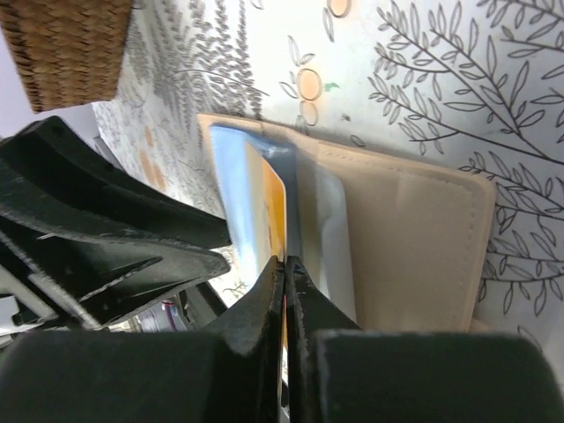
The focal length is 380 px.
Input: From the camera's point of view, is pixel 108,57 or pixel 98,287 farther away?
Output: pixel 108,57
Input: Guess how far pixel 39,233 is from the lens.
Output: 18.7cm
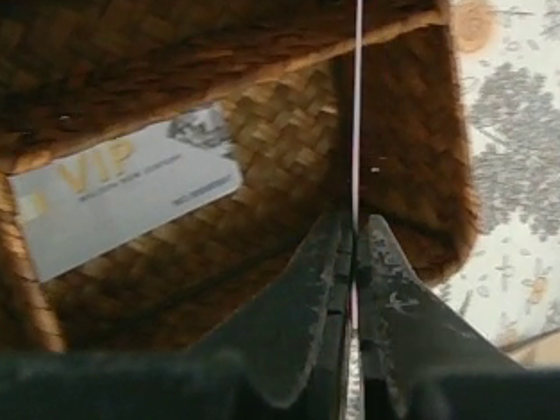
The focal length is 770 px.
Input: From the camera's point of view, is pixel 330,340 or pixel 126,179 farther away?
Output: pixel 126,179
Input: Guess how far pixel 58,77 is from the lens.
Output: 26.6cm
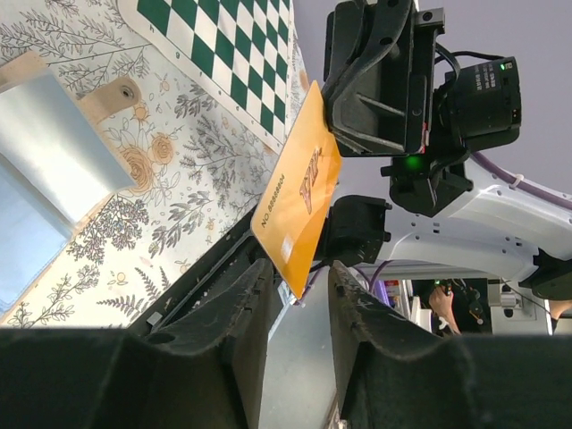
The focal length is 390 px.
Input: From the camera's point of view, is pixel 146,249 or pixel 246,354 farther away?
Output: pixel 146,249
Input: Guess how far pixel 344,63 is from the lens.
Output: 22.2cm
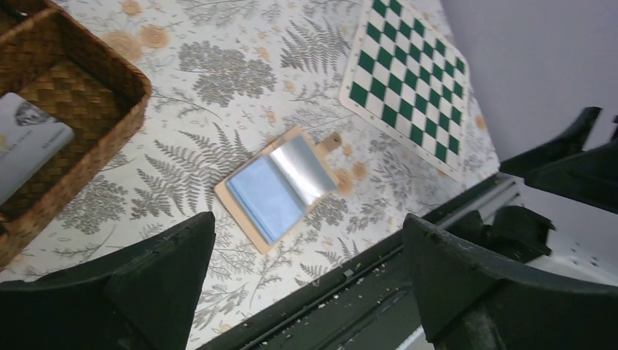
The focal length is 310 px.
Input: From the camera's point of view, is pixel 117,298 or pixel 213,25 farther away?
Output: pixel 213,25
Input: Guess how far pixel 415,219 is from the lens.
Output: 13.2cm
